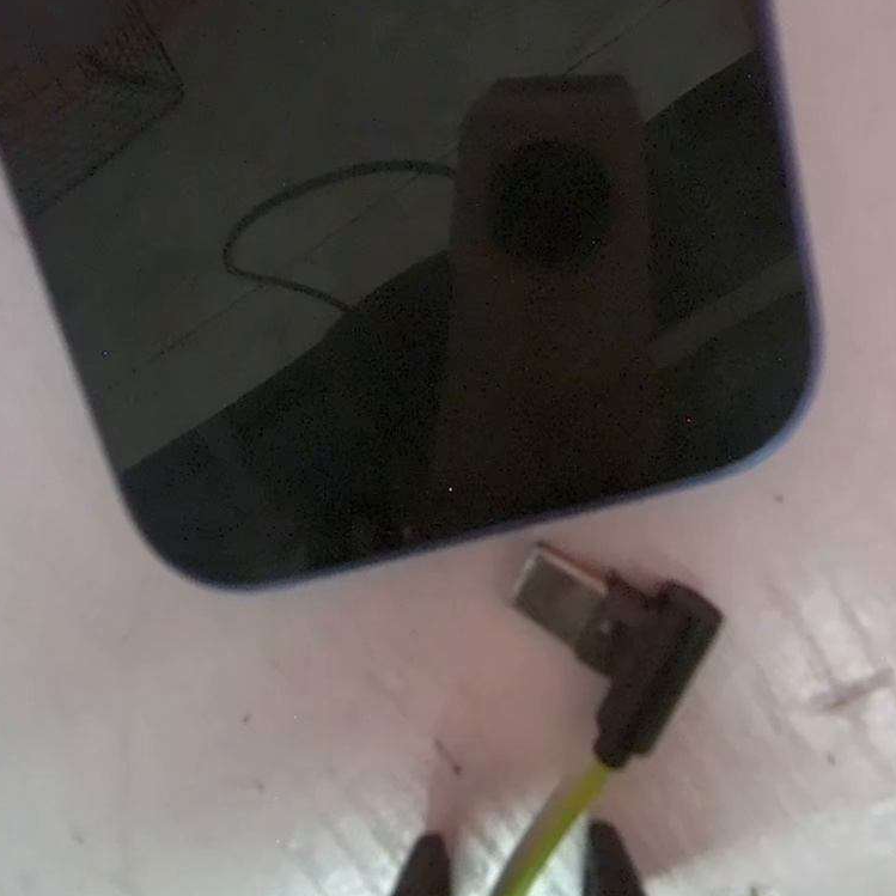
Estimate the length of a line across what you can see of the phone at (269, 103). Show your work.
Actual size ≈ 7.3 cm
Edges: (0, 151), (764, 16)
Apparent size = √((764 - 0)² + (151 - 16)²) = 776 px
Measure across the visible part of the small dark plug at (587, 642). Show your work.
Actual size ≈ 2.1 cm
Edges: (513, 601), (681, 695)
Apparent size = √((681 - 513)² + (695 - 601)²) = 193 px
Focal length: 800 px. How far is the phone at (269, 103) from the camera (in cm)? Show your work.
Distance = focal length · actual size / apparent size = 800 · 7.3 / 776 = 7.5 cm
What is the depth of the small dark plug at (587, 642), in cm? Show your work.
Distance = focal length · actual size / apparent size = 800 · 2.1 / 193 = 8.7 cm
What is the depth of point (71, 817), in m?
0.10
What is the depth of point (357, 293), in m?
0.08
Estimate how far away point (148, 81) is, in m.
0.07
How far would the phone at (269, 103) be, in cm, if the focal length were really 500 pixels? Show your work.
Distance = focal length · actual size / apparent size = 500 · 7.3 / 776 = 4.7 cm
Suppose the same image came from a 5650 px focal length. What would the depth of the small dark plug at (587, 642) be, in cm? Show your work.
Distance = focal length · actual size / apparent size = 5650 · 2.1 / 193 = 61.5 cm
